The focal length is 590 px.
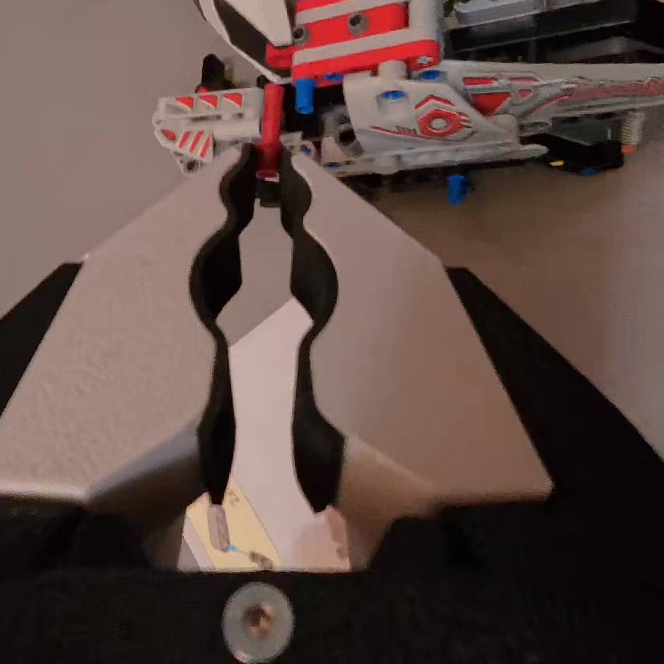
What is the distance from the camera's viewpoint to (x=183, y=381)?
0.078 metres

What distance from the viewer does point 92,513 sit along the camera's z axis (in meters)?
0.065

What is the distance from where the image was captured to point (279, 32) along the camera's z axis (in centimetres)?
14.7

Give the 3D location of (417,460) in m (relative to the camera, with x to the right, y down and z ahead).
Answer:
(0.009, 0.013, 0.073)

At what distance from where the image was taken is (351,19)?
0.143 m

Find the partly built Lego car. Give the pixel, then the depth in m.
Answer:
[435,115], 0.144 m

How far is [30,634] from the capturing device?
5.2cm

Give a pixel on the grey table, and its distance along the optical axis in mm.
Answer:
[626,312], 212 mm

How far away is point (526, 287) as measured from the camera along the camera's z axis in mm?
220

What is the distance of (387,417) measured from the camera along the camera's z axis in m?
0.077

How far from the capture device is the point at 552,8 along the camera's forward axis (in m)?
0.150

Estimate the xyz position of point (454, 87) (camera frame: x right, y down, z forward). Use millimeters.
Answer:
(30, -61, 141)
